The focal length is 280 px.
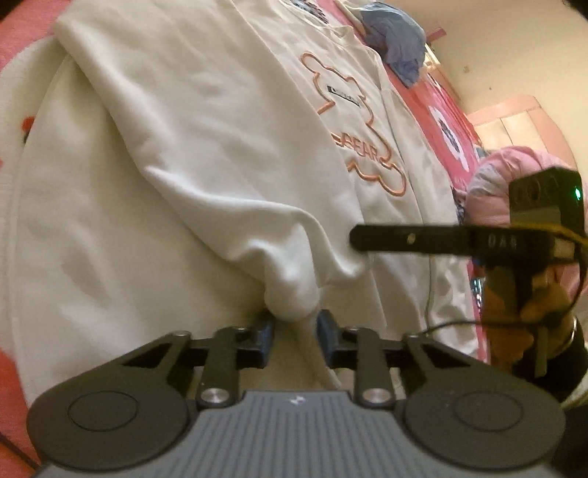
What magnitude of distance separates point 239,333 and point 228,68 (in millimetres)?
170

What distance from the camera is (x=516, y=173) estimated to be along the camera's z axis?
40.2 centimetres

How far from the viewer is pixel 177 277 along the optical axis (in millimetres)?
130

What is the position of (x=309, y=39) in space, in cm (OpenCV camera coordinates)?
(1.8, -27.2, 27.0)

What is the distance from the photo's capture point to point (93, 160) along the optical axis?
0.363ft

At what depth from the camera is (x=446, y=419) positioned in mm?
45

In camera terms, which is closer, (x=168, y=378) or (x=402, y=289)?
(x=168, y=378)

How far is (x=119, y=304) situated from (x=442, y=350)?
135 millimetres

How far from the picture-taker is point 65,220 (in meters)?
0.098

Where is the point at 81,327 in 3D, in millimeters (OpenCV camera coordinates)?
(-96, 32, 95)

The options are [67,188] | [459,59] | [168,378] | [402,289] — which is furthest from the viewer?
[459,59]

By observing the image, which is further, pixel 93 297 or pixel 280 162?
pixel 280 162

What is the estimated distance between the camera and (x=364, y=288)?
7.81 inches

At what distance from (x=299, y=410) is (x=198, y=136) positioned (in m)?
0.138

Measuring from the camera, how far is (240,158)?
5.96 inches

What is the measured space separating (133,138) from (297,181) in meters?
0.105

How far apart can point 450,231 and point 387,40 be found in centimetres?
58.6

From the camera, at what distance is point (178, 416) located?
50 millimetres

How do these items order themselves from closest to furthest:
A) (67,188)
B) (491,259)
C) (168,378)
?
(168,378) → (67,188) → (491,259)

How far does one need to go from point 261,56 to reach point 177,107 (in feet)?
0.301

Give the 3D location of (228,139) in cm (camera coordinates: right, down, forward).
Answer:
(-3.8, -6.7, 14.8)

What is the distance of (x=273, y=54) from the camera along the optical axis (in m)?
0.178

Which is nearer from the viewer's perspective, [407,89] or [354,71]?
[354,71]
